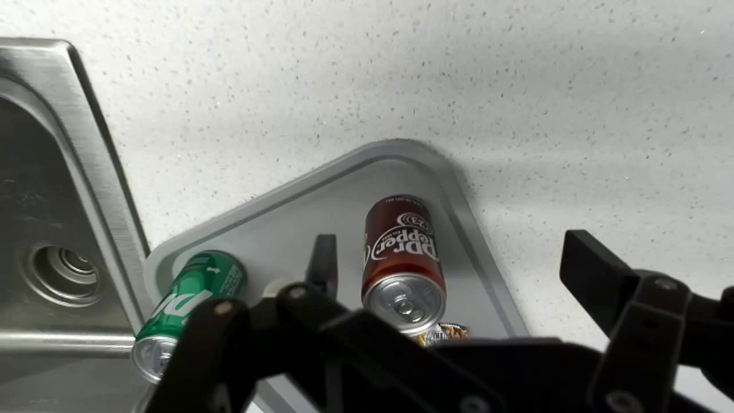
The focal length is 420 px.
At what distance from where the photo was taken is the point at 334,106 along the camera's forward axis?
318 millimetres

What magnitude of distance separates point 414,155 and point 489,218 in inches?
3.80

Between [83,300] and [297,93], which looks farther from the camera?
[83,300]

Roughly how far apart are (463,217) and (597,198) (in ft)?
0.375

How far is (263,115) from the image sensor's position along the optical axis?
1.062 feet

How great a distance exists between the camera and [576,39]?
29.0cm

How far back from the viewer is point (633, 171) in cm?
33.7

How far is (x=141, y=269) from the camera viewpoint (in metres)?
0.398

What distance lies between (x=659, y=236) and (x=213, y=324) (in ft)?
1.298

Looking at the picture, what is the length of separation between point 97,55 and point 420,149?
0.247 meters

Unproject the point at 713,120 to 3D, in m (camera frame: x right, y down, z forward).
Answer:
(0.258, -0.061, 0.315)

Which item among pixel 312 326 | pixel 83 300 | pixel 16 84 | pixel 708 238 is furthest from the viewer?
pixel 83 300

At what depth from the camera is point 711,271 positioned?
15.11 inches

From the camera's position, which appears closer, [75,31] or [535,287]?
[75,31]

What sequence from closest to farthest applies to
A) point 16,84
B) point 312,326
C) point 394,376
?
point 394,376 < point 312,326 < point 16,84

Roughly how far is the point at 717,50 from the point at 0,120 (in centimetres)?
55.1

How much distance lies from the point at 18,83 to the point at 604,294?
40.6cm

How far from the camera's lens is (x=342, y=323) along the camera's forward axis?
0.093 meters

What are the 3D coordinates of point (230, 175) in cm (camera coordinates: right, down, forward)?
(-11.8, -2.2, 35.0)

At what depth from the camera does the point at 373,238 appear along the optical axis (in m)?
0.304

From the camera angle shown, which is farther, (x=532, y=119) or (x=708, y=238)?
(x=708, y=238)

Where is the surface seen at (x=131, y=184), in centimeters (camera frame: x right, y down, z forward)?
(-20.4, -1.5, 35.7)

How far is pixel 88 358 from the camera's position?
2.002 ft
